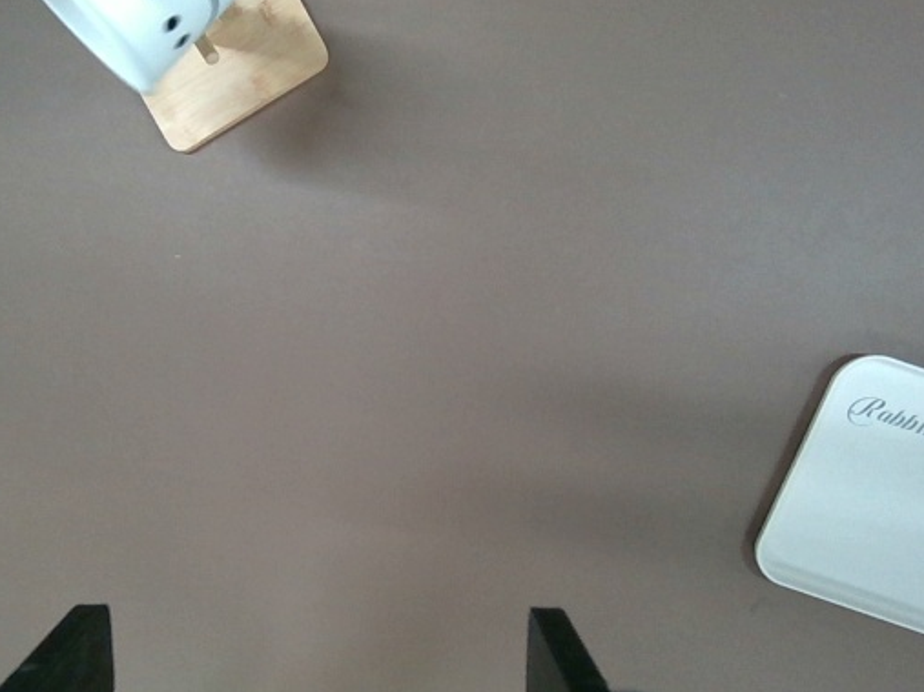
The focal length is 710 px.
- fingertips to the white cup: 98 mm left, 225 mm up and 188 mm forward.
